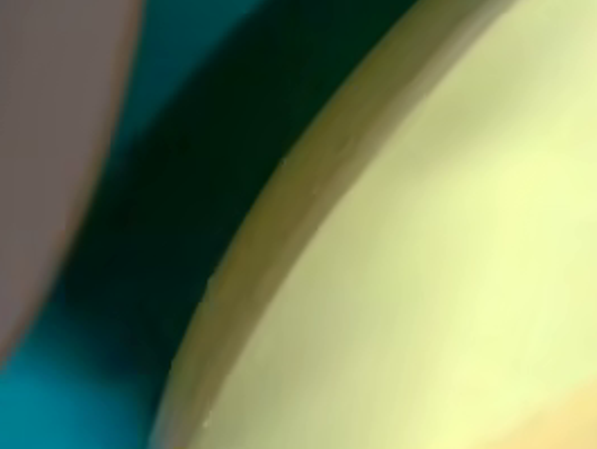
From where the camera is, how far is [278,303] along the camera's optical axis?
0.333 feet

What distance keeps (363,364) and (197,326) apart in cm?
2.6

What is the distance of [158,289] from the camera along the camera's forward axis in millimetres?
104

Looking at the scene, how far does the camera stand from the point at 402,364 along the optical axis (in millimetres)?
117

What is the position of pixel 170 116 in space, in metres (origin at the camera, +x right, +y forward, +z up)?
(-0.017, 0.094, 0.014)

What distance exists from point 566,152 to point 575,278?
0.071ft

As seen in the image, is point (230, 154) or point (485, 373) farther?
point (485, 373)

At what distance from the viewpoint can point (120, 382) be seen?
0.109 m

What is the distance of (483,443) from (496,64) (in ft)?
0.213

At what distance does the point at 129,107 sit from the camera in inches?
3.63

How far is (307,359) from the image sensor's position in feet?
0.352

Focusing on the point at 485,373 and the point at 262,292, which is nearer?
the point at 262,292

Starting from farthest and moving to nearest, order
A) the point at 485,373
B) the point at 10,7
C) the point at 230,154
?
the point at 485,373
the point at 230,154
the point at 10,7

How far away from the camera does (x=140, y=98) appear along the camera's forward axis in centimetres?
9.2

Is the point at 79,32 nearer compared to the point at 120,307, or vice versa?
the point at 79,32

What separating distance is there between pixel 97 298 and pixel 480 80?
5.8 centimetres

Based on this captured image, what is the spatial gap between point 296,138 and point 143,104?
0.070ft

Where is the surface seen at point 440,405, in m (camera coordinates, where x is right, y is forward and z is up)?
(0.022, 0.124, -0.029)

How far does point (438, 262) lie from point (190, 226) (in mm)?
36

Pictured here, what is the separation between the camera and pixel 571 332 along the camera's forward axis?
12.5 cm

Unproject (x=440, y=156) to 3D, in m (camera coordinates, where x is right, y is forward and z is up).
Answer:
(0.018, 0.103, 0.009)

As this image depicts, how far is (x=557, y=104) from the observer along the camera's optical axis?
0.344 feet

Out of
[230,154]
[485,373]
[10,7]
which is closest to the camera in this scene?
[10,7]
